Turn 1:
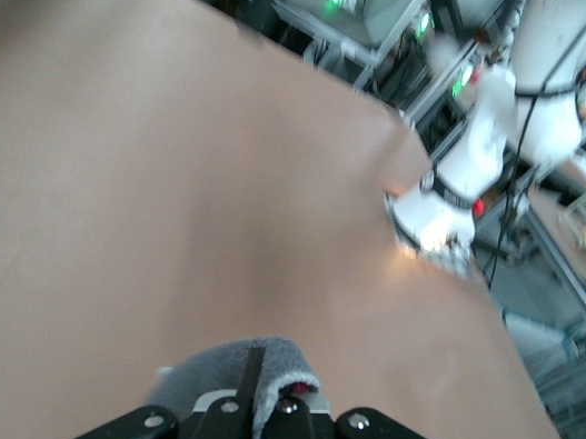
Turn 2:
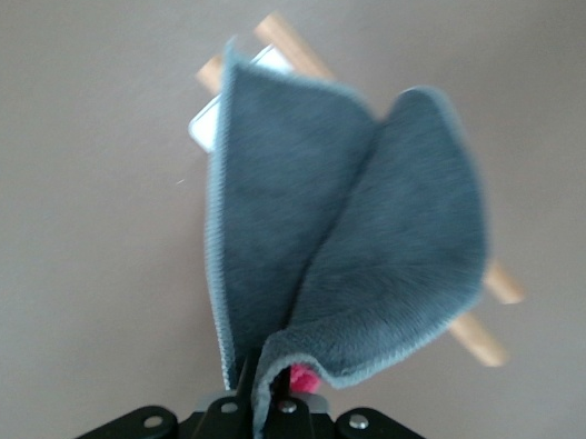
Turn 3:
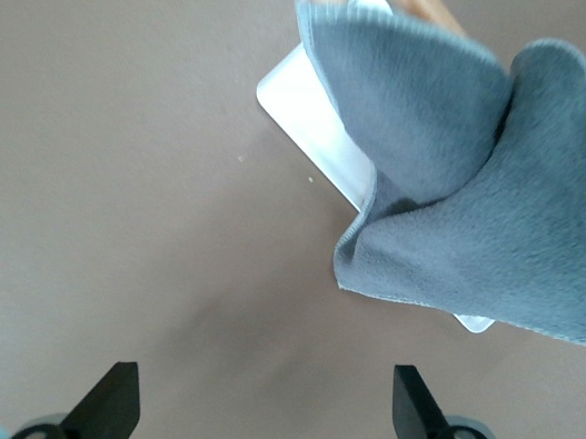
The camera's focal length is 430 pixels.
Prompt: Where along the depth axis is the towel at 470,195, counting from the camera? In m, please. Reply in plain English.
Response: Looks like 0.168 m.

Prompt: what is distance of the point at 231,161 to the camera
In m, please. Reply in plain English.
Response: The point at 231,161 sits about 0.293 m away.

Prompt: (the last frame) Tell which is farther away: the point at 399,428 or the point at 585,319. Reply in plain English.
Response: It would be the point at 585,319.

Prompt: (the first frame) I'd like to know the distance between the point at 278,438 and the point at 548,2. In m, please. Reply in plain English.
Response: I get 0.715 m.

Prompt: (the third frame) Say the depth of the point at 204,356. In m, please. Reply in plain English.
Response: Maybe 0.312 m.

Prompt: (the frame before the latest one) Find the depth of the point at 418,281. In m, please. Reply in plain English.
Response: About 0.171 m from the camera.

